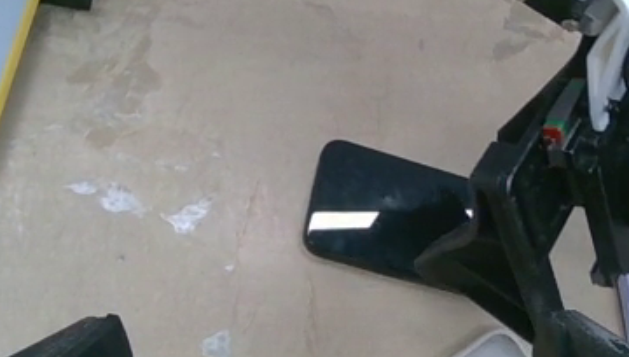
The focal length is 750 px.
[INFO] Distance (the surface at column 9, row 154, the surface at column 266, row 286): 14.4 cm
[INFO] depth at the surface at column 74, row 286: 37.1 cm
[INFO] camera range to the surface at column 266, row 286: 39.6 cm
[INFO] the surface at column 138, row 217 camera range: 39.3 cm
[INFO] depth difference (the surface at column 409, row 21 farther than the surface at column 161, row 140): 7.6 cm
